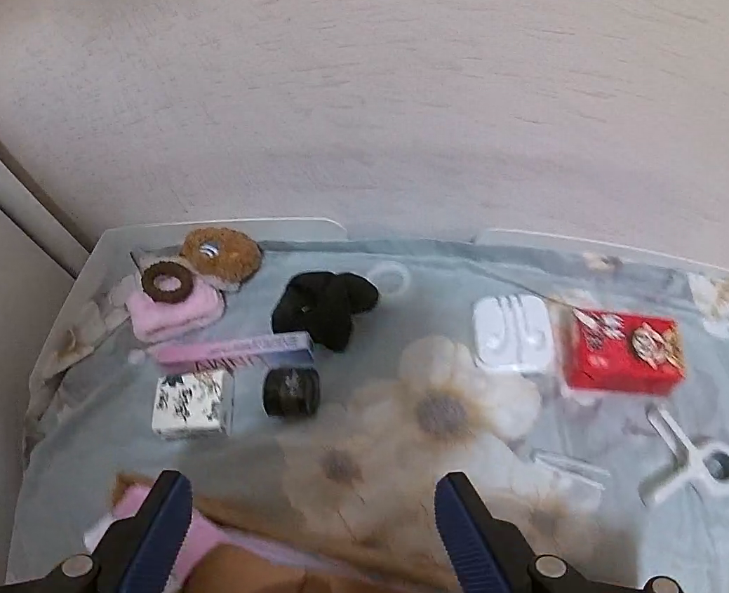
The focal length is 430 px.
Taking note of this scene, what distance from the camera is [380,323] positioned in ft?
1.024

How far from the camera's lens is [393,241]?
1.123ft

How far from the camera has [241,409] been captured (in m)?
0.291

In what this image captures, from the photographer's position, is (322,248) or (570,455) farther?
(322,248)

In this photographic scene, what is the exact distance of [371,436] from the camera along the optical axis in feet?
0.853

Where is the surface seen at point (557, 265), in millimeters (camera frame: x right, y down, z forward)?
(149, -28, 308)

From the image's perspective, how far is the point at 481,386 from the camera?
26.4 centimetres

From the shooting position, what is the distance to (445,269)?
1.083 ft

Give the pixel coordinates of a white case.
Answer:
(510, 332)

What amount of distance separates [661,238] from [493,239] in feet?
0.443

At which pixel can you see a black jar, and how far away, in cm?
(289, 391), 27.9 cm

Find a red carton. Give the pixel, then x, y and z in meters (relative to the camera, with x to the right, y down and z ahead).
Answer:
(622, 349), at (0.175, 0.028, 0.251)

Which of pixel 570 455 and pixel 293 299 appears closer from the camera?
pixel 570 455

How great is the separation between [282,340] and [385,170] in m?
0.142

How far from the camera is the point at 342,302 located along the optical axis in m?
0.301

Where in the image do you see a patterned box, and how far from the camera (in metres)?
[193,403], 0.296 metres

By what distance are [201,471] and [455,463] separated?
0.174m

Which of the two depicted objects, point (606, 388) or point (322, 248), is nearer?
point (606, 388)

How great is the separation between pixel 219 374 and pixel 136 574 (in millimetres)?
258

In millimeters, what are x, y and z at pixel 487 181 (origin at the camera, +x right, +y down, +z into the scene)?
(85, -80, 280)

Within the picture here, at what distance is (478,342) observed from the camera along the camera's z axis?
28.3 cm

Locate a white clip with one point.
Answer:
(690, 466)

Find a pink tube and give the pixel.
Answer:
(233, 349)
